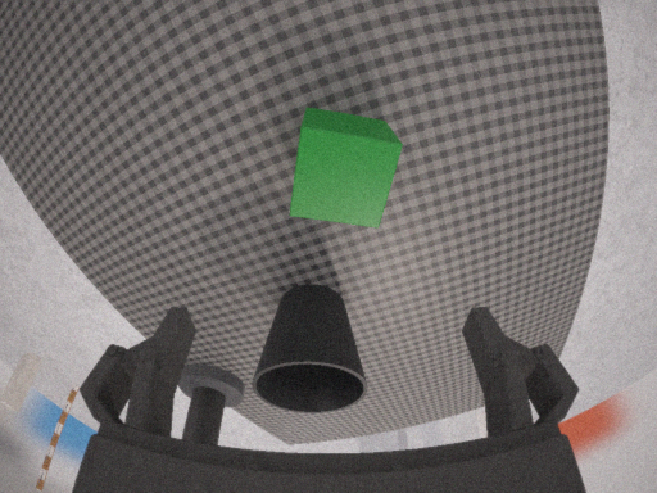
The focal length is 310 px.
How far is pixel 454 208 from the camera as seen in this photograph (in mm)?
220

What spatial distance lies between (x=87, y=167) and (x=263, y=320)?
0.211 metres

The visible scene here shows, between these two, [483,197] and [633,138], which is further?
[633,138]

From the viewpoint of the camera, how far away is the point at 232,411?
204.3cm

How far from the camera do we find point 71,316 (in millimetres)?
1431

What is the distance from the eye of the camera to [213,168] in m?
0.199

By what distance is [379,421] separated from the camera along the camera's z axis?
1.496 feet

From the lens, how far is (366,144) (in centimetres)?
14.2

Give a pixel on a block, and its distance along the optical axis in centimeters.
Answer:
(344, 167), 14.9 centimeters

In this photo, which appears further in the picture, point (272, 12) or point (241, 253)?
point (241, 253)

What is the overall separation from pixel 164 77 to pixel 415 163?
0.573 feet

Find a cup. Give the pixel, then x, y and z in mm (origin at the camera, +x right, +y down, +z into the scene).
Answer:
[311, 340], at (-12, 64, 204)

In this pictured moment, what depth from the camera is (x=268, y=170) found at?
201 millimetres

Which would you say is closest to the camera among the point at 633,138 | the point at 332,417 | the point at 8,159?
the point at 8,159

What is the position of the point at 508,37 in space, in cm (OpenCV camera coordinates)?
(11.4, -13.2, 14.3)

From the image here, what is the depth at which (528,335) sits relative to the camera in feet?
1.073

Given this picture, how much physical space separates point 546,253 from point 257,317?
0.286 metres

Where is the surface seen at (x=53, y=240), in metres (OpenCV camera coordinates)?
(-1.332, -0.028, 1.094)

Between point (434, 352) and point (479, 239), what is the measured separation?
0.524 feet
